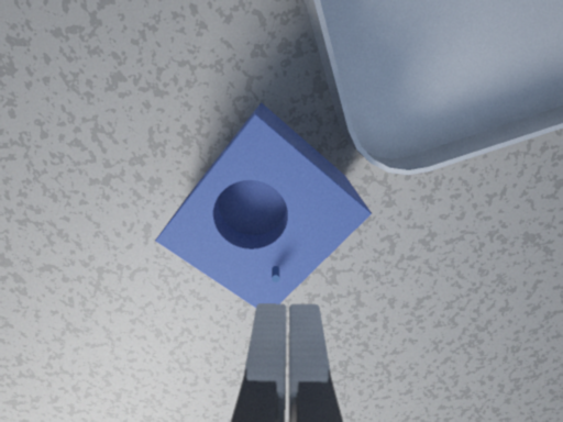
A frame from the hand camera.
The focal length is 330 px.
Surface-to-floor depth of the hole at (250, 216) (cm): 1.7cm
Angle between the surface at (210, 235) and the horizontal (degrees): 0 deg
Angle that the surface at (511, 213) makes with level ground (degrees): 0 deg
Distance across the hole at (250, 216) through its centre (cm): 3.7cm
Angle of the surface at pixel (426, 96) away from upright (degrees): 90 deg
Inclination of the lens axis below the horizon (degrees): 68 deg
